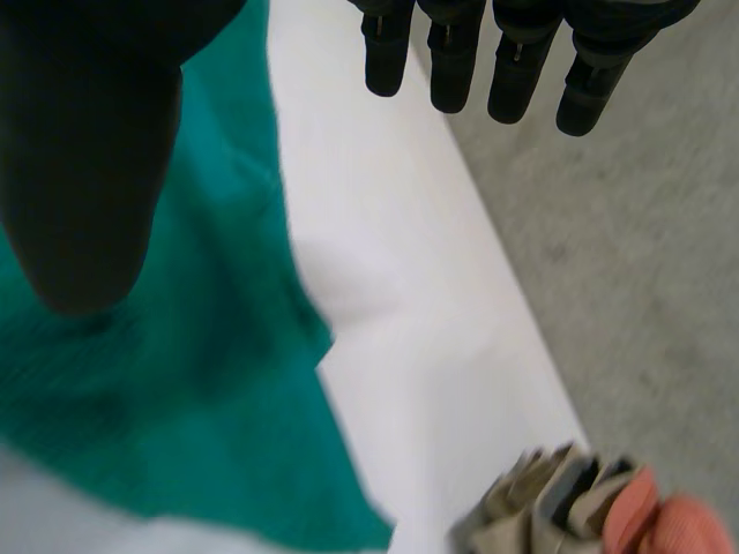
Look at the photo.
Prompt: Pixel (x=528, y=510) is how far from the camera?
A) 63.5 cm
B) 126.9 cm
C) 31.7 cm
Response: C

Prompt: What is the Euclidean distance between pixel (x=582, y=199) and pixel (x=734, y=320)?
A) 65.2 cm
B) 39.0 cm
C) 23.3 cm
Response: C

Prompt: I'd like to know the distance between pixel (x=666, y=82) and pixel (x=263, y=496).
A) 210.0 cm
B) 141.9 cm
C) 64.9 cm
D) 96.0 cm
Response: C

Prompt: nearer the camera? pixel (x=306, y=182) or pixel (x=666, y=82)
A) pixel (x=666, y=82)
B) pixel (x=306, y=182)
Response: B

Prompt: What's the camera's distance to pixel (x=60, y=470)?
A) 19.0 cm
B) 9.7 cm
Response: A

Prompt: How far away from the viewer does pixel (x=582, y=199) sit?
A) 117.4 cm
B) 34.4 cm
C) 63.6 cm
Response: C

Prompt: What's the distance to pixel (x=734, y=320) from the camera position?
A) 29.3 cm
B) 54.3 cm
C) 15.8 cm
Response: B

Prompt: Find the distance between pixel (x=60, y=470) and pixel (x=528, y=510).
A) 9.2 cm
B) 28.7 cm
C) 16.2 cm
D) 5.2 cm
Response: B

